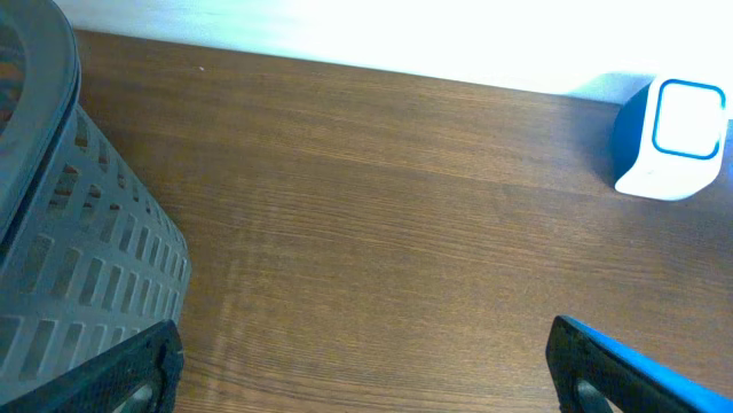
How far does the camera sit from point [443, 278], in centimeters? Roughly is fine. 42
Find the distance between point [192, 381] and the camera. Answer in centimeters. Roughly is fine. 37
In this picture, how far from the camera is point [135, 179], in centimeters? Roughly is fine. 28
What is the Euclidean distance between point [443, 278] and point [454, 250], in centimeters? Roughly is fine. 3
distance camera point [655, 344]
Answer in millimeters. 397
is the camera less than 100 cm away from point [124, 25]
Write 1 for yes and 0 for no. 1
